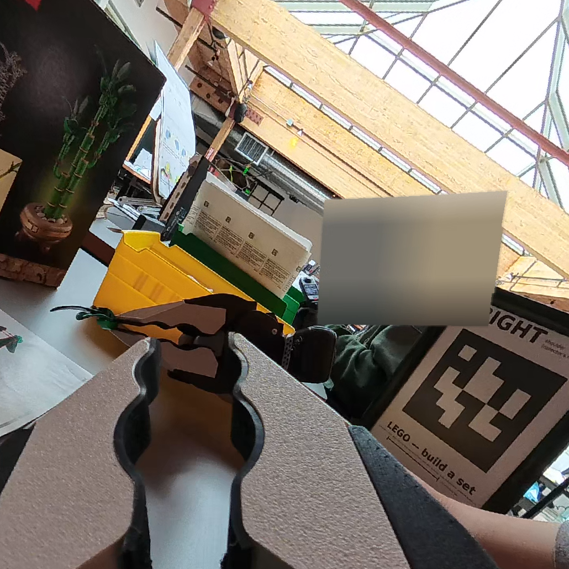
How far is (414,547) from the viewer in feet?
0.222

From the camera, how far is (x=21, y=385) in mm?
292

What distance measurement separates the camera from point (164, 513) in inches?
10.76

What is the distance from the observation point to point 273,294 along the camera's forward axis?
891 mm

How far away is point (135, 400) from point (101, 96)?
438mm

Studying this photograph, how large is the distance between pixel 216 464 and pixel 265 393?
31.9cm

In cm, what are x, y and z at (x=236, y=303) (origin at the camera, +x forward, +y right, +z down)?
(41.0, -4.5, 2.0)

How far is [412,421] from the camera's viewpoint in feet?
2.334

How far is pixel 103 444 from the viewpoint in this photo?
0.080m

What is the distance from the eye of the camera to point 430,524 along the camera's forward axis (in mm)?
73

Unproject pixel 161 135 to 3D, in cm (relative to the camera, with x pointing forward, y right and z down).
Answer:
(136.9, -37.0, -41.7)

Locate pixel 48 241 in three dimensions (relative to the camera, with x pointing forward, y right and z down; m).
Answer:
(0.471, -0.260, -0.047)

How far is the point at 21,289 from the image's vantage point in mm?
447

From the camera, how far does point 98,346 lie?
449 mm
